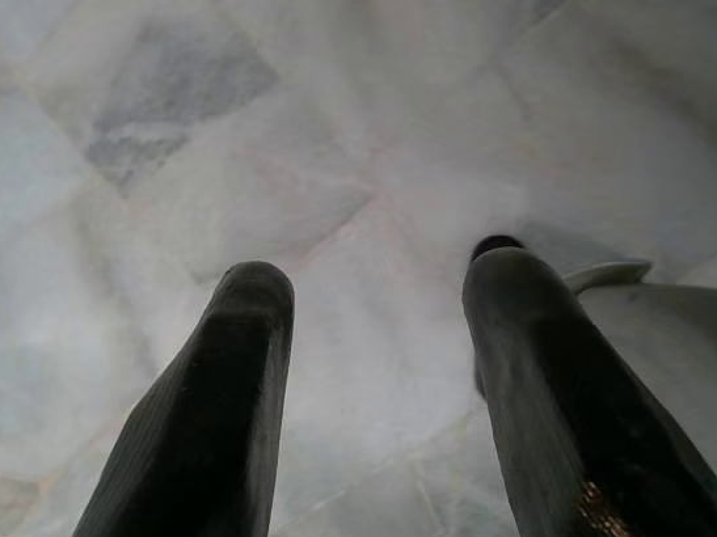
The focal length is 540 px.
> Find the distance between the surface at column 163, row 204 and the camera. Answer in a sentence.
The surface at column 163, row 204 sits about 26.4 inches away.
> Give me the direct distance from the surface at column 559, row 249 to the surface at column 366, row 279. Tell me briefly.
Best guess: 8.9 inches.
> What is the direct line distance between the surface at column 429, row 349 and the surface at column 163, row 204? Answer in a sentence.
They're about 14.9 inches apart.
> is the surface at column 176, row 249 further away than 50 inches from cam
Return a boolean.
False
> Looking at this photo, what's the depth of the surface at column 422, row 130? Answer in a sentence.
I'd say 24.6 inches.
